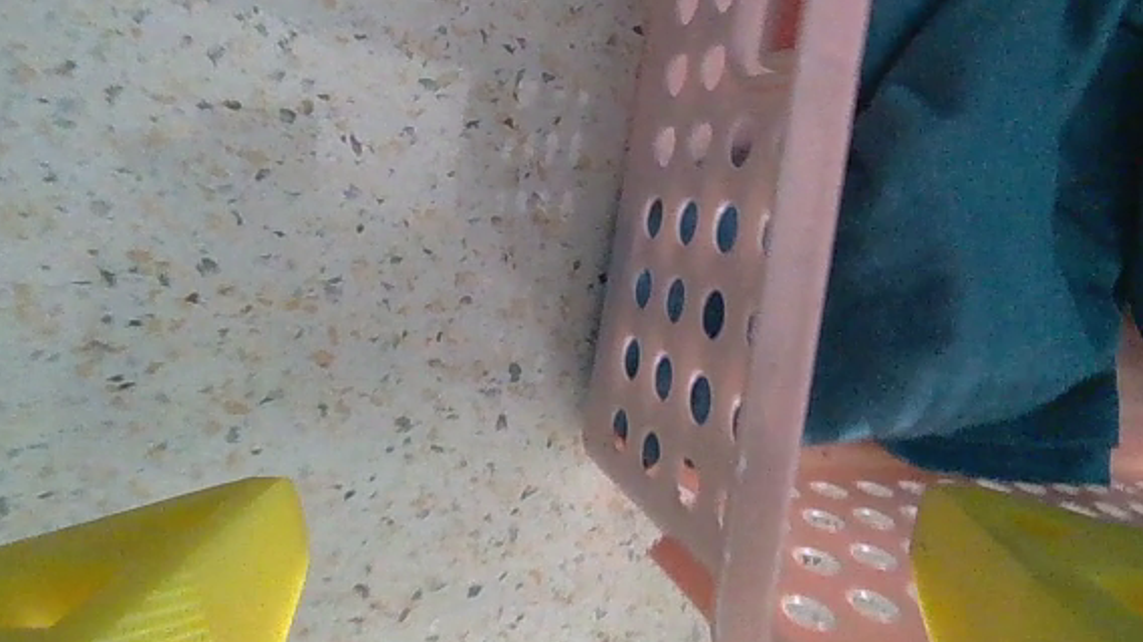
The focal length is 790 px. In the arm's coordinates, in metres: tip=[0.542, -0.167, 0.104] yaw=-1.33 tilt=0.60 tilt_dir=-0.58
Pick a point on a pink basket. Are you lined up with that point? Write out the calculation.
Pink basket: pixel (753, 172)
Going straight down, the gripper lands at: (431, 364)
Offset right in the image ≈ 0.039 m
Offset up in the image ≈ 0.041 m
Image right, in the arm's axes = (cos(yaw), sin(yaw)) = (cos(-1.33), sin(-1.33)) = (0.238, -0.971)
Image up, in the arm's axes = (-sin(yaw), cos(yaw)) = (0.971, 0.238)
Move = offset right · image right + offset up · image up = 0.039 · (0.238, -0.971) + 0.041 · (0.971, 0.238) = (0.049, -0.028) m
Target = tip + move = (0.542, -0.167) + (0.049, -0.028) = (0.591, -0.195) m
Distance to move = √(0.049² + (-0.028)²) = 0.056 m
Lined up (within 0.02 m)? 0.056 ≥ 0.02, so no
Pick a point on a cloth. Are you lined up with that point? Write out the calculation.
Cloth: pixel (1045, 143)
Going straight down, the gripper lands at: (431, 364)
Offset right in the image ≈ 0.129 m
Offset up in the image ≈ 0.047 m
Image right, in the arm's axes = (cos(yaw), sin(yaw)) = (cos(-1.33), sin(-1.33)) = (0.238, -0.971)
Image up, in the arm's axes = (-sin(yaw), cos(yaw)) = (0.971, 0.238)
Move = offset right · image right + offset up · image up = 0.129 · (0.238, -0.971) + 0.047 · (0.971, 0.238) = (0.076, -0.114) m
Target = tip + move = (0.542, -0.167) + (0.076, -0.114) = (0.618, -0.281) m
Distance to move = √(0.076² + (-0.114)²) = 0.137 m
Lined up (within 0.02 m)? 0.137 ≥ 0.02, so no
